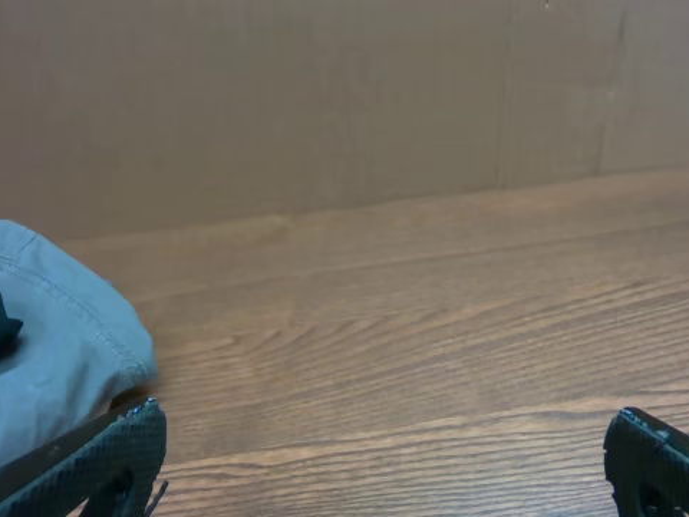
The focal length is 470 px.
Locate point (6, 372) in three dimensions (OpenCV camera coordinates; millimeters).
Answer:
(-196, 67, 290)

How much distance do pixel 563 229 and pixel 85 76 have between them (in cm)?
54.8

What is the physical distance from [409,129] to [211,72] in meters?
0.236

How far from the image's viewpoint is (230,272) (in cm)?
50.6

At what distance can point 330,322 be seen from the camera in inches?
16.00

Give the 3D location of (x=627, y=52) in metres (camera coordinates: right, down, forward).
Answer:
(0.347, -0.253, 0.537)

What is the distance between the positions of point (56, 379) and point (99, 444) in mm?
258

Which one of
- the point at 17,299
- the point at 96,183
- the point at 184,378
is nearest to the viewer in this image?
the point at 17,299

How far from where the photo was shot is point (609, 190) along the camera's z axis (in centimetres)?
56.9

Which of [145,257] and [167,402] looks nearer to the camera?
[167,402]

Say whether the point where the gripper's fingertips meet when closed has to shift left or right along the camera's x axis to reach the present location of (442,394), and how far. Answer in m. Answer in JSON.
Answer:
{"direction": "right", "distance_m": 0.060}

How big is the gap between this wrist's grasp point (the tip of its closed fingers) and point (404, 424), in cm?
22.1

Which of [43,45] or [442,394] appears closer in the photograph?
[442,394]

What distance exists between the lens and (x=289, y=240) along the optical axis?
554 millimetres

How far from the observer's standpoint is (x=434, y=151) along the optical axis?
1.936 feet

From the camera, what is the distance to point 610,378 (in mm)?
307

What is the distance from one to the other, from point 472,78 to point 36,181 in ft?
1.762

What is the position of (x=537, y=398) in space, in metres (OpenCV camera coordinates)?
(0.130, 0.094, 0.302)

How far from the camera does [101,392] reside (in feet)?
1.021

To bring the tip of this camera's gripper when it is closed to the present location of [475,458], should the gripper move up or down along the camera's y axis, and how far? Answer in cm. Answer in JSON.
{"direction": "down", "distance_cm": 8.5}

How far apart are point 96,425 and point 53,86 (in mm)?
571

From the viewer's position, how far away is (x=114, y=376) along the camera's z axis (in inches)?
12.39

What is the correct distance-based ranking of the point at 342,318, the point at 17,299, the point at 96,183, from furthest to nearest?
the point at 96,183 > the point at 342,318 > the point at 17,299

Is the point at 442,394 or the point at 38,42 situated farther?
the point at 38,42

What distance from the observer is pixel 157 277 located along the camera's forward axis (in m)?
0.516

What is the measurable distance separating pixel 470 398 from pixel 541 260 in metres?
0.200

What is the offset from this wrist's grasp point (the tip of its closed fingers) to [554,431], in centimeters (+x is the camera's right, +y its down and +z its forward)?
(12.3, 7.4, 18.3)
